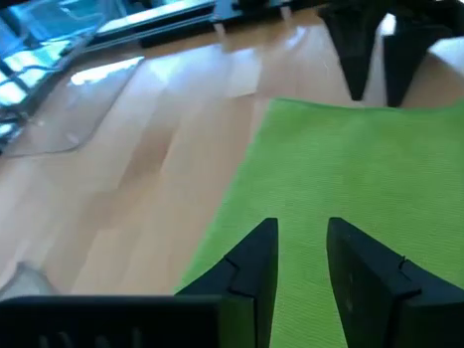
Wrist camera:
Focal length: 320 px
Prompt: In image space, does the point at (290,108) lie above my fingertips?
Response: yes

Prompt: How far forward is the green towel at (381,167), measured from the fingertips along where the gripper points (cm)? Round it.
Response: 16 centimetres

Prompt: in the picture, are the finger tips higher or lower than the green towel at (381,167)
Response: lower

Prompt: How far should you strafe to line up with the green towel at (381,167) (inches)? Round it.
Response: 3 inches to the right

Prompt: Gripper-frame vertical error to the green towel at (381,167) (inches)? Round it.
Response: 1 inch down

